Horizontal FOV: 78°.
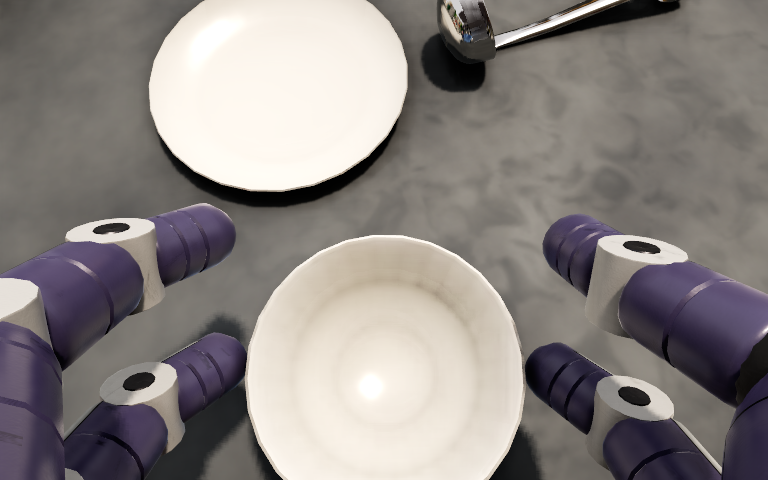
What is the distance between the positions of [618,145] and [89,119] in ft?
1.199

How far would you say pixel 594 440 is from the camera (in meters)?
0.176

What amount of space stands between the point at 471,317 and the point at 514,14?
254 millimetres

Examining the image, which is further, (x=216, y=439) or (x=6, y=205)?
(x=6, y=205)

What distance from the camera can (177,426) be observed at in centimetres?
17.7

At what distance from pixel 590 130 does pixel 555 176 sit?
0.045 m

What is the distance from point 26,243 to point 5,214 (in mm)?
27

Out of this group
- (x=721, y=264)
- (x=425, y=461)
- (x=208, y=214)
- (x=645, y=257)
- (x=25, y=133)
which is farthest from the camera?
(x=25, y=133)

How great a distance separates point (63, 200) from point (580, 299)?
33.5cm

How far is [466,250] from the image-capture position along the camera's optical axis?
11.69 inches

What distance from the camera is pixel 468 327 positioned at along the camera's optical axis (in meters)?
0.231

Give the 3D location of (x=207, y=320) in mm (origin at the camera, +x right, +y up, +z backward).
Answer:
(-106, -48, -283)

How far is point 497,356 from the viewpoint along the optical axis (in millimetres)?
211

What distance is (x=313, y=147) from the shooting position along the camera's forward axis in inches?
12.53

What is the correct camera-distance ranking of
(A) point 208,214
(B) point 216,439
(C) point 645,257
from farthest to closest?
(B) point 216,439
(A) point 208,214
(C) point 645,257

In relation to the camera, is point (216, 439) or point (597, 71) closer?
point (216, 439)

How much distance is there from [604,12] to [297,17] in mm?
233

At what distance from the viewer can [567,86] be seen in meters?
0.337

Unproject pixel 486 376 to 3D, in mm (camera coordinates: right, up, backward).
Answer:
(48, -63, -219)

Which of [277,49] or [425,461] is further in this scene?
[277,49]

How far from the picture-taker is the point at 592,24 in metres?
0.356

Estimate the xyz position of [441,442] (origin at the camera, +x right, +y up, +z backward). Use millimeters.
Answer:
(27, -94, -220)

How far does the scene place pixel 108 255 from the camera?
138 millimetres
